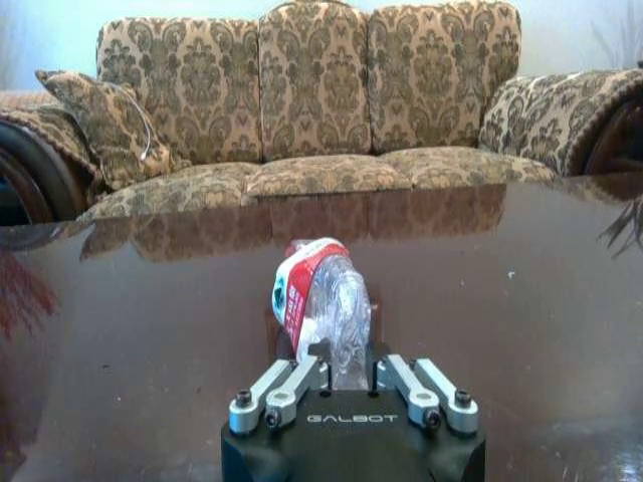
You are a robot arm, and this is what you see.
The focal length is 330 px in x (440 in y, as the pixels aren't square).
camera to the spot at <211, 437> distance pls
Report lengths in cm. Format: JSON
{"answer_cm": 20.4}

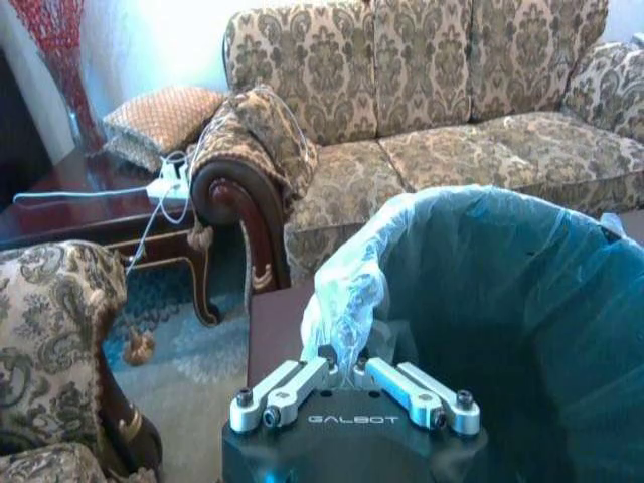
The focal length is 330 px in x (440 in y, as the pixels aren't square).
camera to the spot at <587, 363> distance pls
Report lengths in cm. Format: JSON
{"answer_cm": 22.5}

